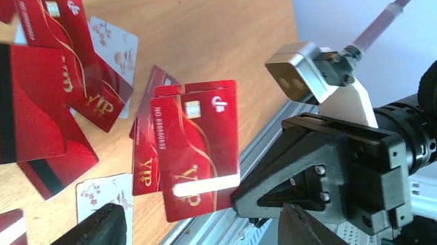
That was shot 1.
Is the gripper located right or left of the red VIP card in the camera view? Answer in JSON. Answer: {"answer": "right"}
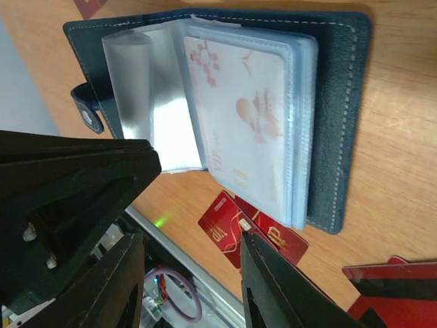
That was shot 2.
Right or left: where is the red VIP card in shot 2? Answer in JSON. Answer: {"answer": "right"}
